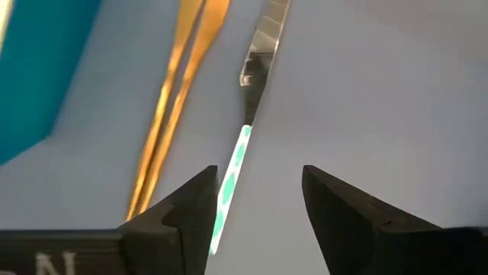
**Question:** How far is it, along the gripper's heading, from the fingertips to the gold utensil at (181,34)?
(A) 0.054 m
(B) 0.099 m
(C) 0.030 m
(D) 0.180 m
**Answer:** B

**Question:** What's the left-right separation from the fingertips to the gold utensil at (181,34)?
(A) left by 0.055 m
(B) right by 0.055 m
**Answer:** A

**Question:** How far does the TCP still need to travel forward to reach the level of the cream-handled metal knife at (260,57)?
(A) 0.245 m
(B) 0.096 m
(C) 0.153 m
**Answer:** B

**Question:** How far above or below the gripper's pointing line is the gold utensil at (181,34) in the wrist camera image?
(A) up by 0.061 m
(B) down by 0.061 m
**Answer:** A

